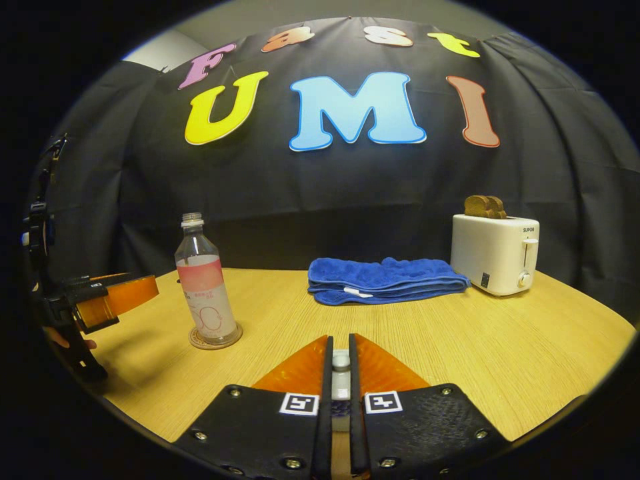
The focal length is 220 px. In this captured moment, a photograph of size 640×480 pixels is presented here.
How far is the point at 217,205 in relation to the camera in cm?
61.6

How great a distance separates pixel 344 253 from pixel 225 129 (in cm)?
57.0

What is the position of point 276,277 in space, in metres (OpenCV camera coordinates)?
(-0.120, 0.113, 0.566)

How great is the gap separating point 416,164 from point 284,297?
506 millimetres

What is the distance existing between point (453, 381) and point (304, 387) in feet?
0.577

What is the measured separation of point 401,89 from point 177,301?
91.1 cm

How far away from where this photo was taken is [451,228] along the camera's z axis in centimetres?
52.0

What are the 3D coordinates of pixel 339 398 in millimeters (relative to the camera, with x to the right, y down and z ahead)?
(6, 78, 68)

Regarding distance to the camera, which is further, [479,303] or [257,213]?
[257,213]

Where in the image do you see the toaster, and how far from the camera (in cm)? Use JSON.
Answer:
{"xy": [495, 255], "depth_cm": 29.1}

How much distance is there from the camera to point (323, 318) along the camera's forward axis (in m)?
0.322

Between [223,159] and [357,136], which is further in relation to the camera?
[223,159]

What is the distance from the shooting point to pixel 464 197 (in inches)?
19.60

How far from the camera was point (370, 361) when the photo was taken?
0.096 m

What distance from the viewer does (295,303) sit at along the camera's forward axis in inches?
15.25

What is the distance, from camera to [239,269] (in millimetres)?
657

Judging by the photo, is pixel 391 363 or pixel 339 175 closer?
pixel 391 363

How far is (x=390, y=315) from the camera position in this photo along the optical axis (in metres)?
0.312
